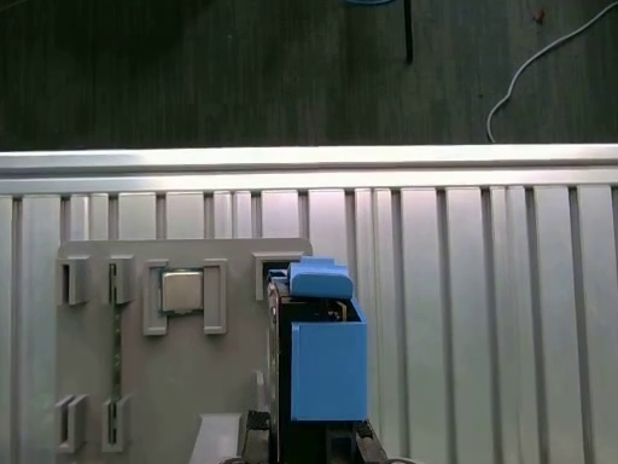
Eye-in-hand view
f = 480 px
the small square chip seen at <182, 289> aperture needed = 31mm
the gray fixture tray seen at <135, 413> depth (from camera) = 376mm
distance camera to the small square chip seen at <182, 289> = 375mm
